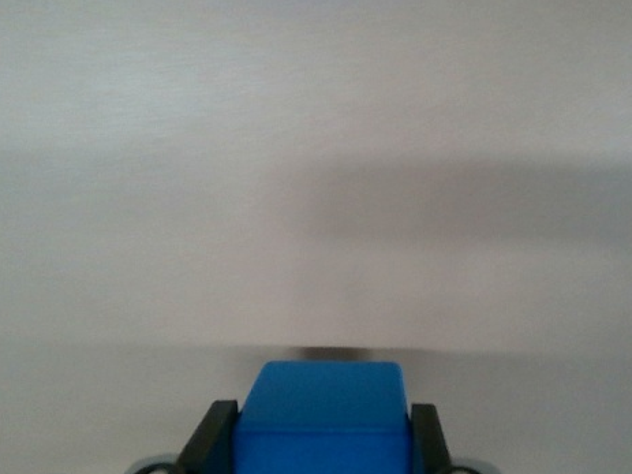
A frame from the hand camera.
- bright blue cube pixel: (321,462)
- viewer distance to pixel (98,196): 21.1 cm.
- pixel (290,157) distance from lens: 20.1 cm.
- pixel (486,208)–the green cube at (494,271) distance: Not found.
